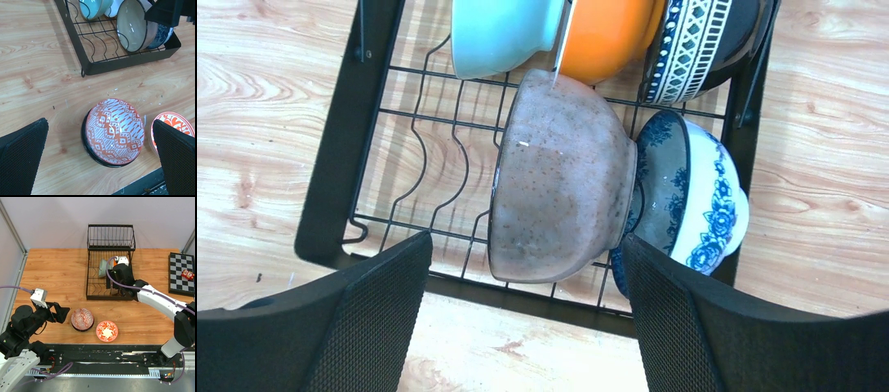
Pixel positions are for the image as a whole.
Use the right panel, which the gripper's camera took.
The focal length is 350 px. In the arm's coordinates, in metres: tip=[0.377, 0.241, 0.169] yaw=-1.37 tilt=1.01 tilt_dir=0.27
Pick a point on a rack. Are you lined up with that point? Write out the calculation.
Rack: at (338, 164)
Going straight down, the gripper lands at: (531, 239)
Gap right in the image ≈ -0.156 m
Gap up in the image ≈ 0.057 m
Image right, in the arm's axes = (cos(yaw), sin(yaw)) = (cos(-1.37), sin(-1.37)) = (0.199, -0.980)
Image up, in the arm's axes = (-sin(yaw), cos(yaw)) = (0.980, 0.199)
Move = gap right × image right + gap up × image up = -0.156 × (0.199, -0.980) + 0.057 × (0.980, 0.199) = (0.025, 0.164) m
New position = tip + move = (0.377, 0.241) + (0.025, 0.164) = (0.402, 0.405) m
Length of the move = √(0.025² + 0.164²) = 0.166 m
Lined up (within 0.02 m)? 0.166 ≥ 0.02, so no
